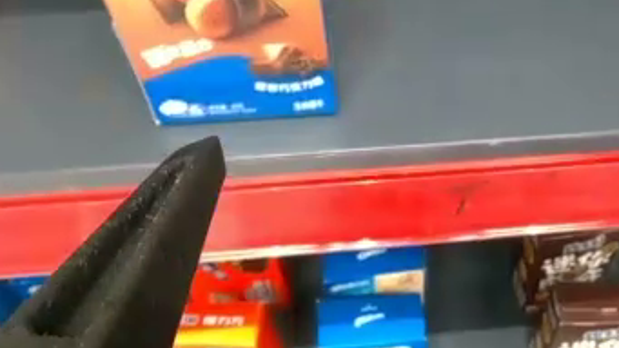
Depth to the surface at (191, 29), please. about 10.5 inches
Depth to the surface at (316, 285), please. about 27.3 inches
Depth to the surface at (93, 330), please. about 3.2 inches
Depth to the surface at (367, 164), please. about 11.2 inches
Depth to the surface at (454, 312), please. about 26.1 inches
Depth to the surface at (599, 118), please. about 10.8 inches
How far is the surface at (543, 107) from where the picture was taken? about 11.2 inches
